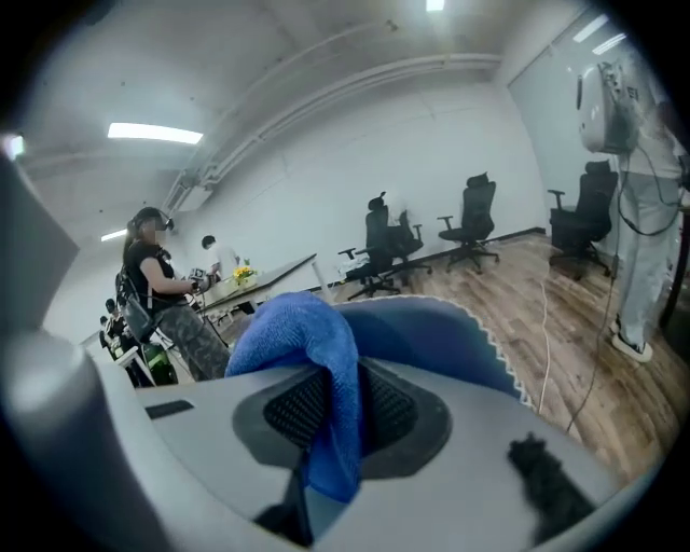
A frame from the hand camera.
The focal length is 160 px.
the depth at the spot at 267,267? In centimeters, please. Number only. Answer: 308.8
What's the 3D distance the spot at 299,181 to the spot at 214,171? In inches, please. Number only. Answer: 63.3
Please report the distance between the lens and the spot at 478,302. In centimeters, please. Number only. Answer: 110.8
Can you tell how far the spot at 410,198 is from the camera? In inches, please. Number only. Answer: 80.8
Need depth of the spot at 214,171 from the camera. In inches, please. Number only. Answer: 81.1
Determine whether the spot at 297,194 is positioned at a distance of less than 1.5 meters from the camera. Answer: Nope
